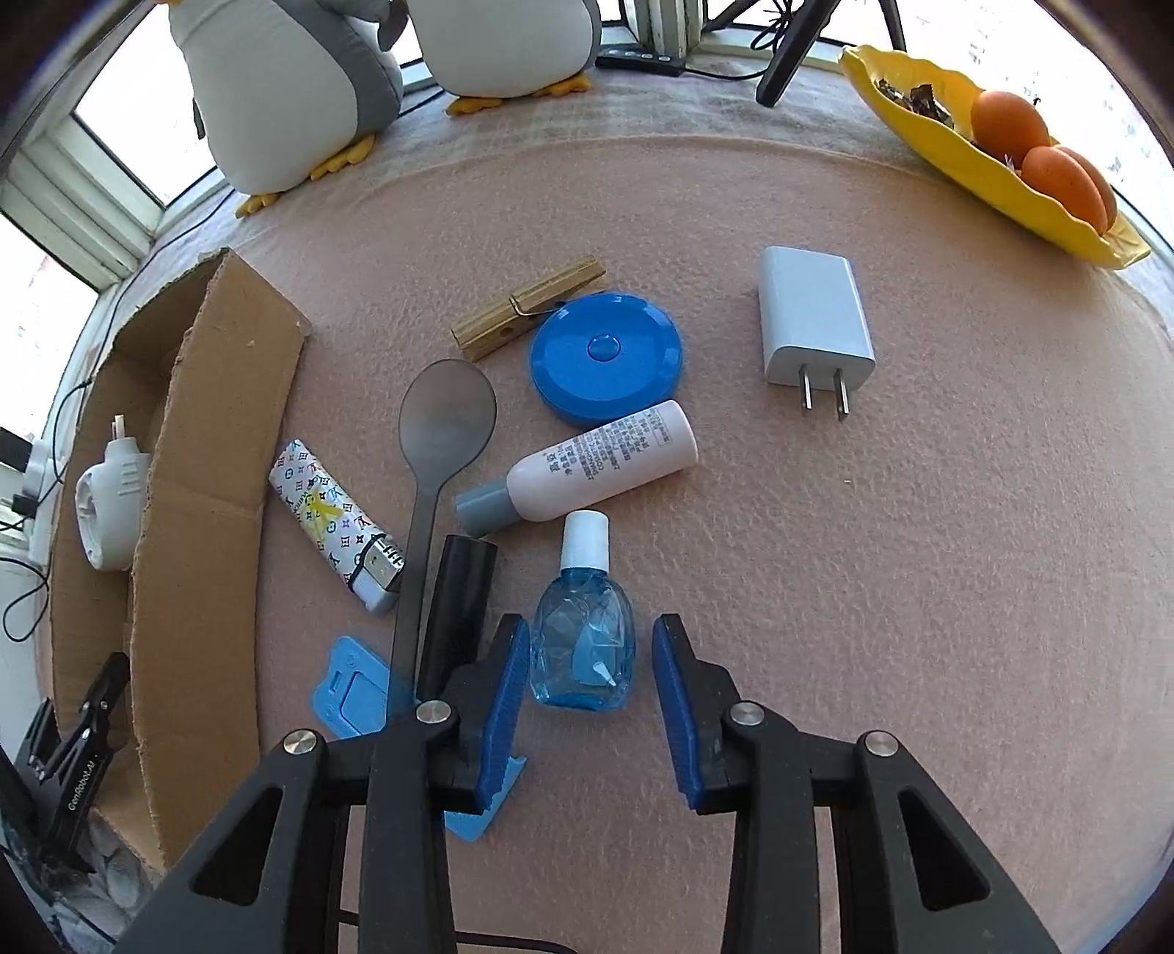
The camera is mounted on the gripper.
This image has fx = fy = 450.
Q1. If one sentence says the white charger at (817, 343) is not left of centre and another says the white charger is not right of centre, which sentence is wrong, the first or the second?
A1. the second

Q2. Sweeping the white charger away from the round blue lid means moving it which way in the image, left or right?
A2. right

